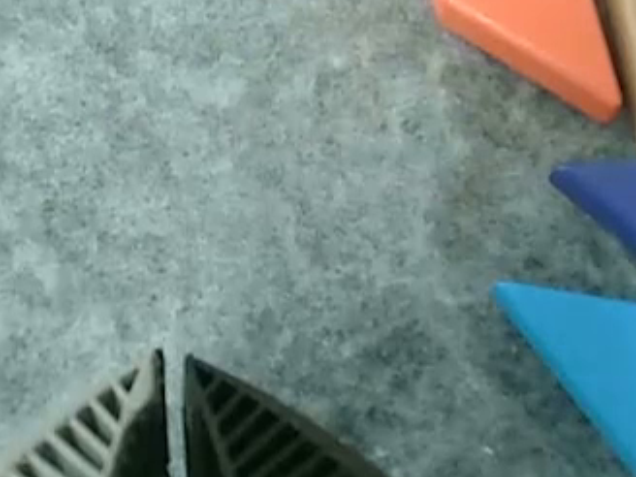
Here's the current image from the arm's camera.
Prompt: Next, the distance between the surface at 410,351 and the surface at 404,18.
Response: About 6.0 cm.

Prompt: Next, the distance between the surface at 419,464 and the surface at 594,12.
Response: About 7.9 cm.

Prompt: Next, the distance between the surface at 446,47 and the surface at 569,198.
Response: About 3.4 cm.

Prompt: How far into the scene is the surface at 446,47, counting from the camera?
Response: About 15.8 cm.

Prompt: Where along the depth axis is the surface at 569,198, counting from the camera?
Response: About 14.9 cm.

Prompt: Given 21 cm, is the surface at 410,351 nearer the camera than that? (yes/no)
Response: Yes.

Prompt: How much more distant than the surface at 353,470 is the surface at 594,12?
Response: About 4.9 cm.

